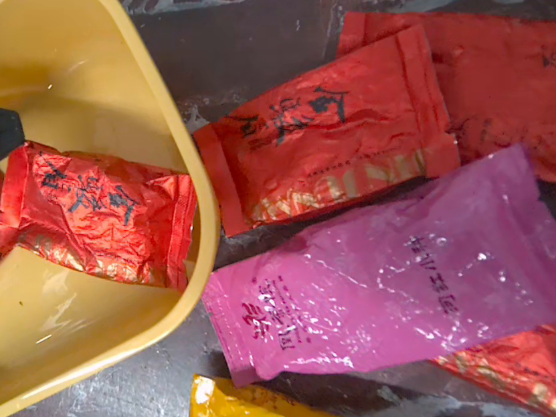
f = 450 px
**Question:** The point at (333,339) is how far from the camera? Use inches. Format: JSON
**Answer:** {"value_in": 7.9}

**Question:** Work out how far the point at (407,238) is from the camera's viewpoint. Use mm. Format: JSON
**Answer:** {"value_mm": 185}

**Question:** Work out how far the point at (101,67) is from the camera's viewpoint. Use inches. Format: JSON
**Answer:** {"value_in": 9.2}

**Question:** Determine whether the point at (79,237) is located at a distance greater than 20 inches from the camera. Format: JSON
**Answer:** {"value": false}

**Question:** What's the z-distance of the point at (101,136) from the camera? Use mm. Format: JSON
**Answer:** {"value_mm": 238}

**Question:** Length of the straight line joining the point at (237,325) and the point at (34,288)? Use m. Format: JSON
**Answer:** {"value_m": 0.127}

